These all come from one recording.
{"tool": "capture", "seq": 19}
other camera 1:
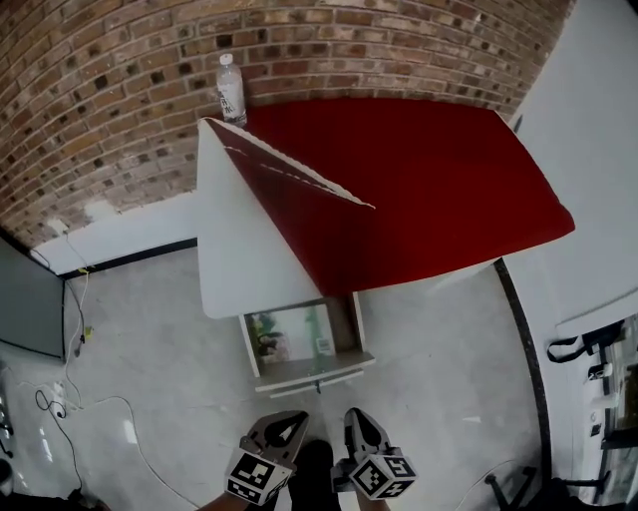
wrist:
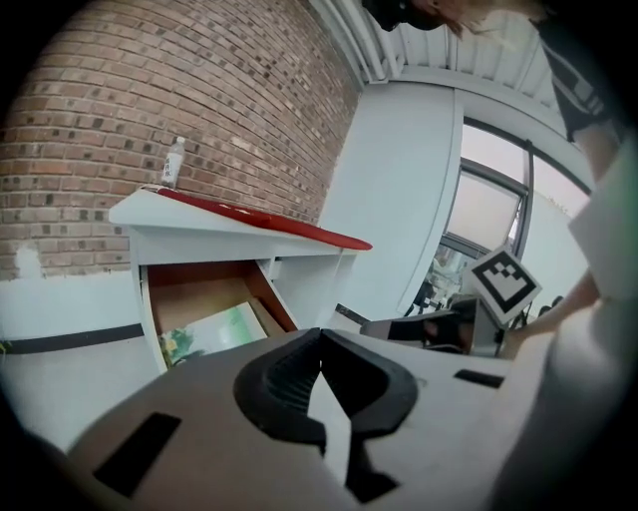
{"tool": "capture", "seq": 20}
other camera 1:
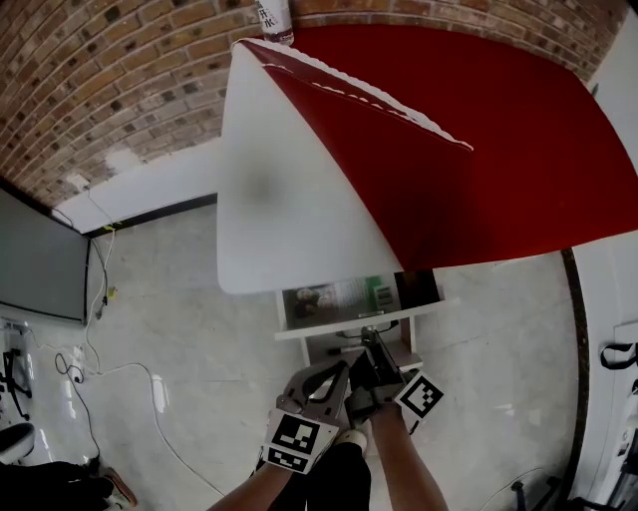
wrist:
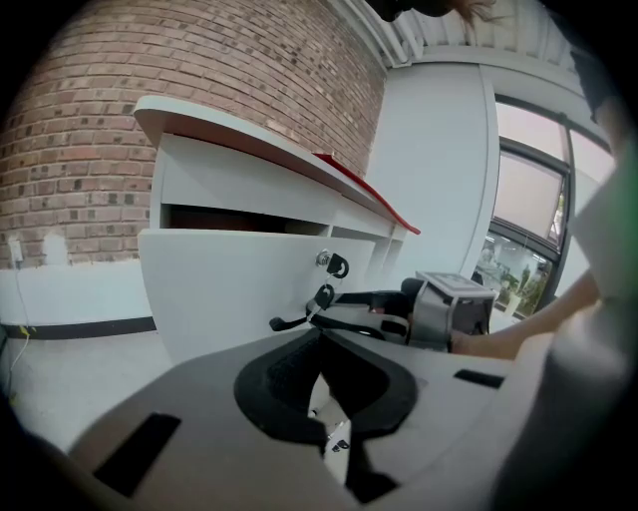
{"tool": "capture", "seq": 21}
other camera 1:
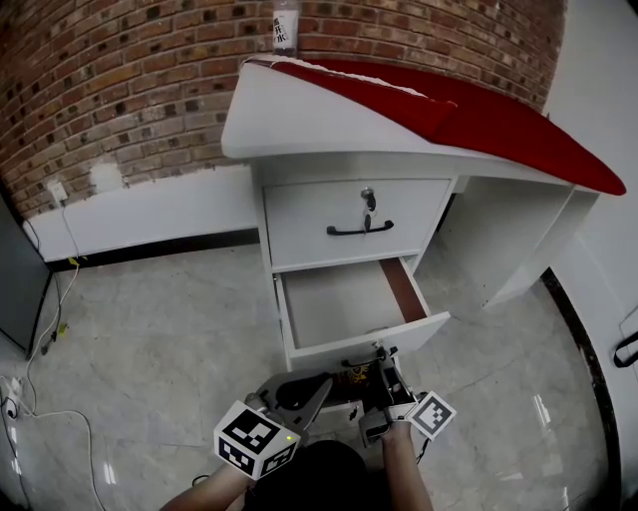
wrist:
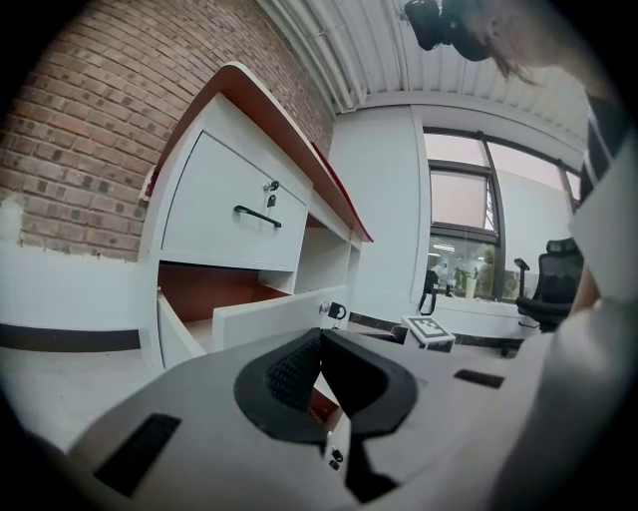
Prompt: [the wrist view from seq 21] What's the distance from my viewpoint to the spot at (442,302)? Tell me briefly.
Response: Somewhere near 1.04 m.

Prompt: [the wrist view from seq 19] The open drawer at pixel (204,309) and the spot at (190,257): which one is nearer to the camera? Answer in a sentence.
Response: The spot at (190,257) is closer to the camera.

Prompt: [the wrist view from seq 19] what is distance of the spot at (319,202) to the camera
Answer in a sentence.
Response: The camera is 1.46 m from the spot at (319,202).

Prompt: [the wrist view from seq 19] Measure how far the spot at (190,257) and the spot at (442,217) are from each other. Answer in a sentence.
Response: I get 1.51 m.

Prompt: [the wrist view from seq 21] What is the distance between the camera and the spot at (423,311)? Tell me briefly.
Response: Roughly 1.08 m from the viewpoint.

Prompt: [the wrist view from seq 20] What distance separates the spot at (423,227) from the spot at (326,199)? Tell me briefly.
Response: Looks like 1.13 m.

